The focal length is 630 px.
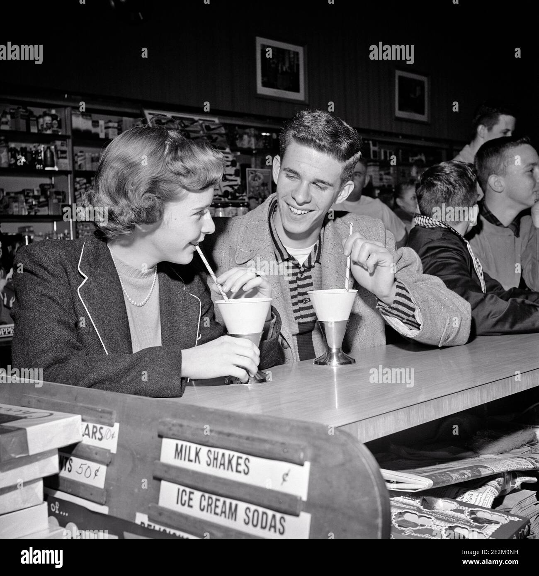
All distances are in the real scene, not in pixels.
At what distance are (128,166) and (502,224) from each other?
2.31 metres

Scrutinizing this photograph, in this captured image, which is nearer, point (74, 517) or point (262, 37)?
point (74, 517)

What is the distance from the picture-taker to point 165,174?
1.66m

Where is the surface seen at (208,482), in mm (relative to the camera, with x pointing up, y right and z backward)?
(-291, -91, -948)

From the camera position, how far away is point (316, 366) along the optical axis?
1634mm

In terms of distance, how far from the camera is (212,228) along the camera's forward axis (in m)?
1.73

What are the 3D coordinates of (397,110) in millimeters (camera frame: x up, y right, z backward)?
(2385, 1723, -8508)

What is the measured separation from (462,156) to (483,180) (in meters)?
1.19

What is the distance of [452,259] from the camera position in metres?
2.47

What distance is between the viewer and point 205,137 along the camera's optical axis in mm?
6371

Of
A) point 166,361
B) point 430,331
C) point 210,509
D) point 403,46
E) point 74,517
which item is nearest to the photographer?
point 210,509

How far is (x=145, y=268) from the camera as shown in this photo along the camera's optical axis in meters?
1.77

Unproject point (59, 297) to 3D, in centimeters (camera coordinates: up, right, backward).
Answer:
(-2, -50, -152)

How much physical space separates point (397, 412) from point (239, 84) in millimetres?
6048

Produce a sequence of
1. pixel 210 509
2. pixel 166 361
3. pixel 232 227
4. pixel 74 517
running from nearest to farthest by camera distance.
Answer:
pixel 210 509 < pixel 74 517 < pixel 166 361 < pixel 232 227

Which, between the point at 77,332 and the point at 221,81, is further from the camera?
the point at 221,81

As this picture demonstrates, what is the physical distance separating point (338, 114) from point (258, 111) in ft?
4.42

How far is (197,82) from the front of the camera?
6301 millimetres

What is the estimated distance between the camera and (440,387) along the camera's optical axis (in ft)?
4.37

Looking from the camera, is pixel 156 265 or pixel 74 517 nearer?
pixel 74 517

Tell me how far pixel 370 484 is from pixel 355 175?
519 centimetres

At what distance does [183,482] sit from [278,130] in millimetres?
6454

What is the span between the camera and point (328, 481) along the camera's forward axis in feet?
2.73
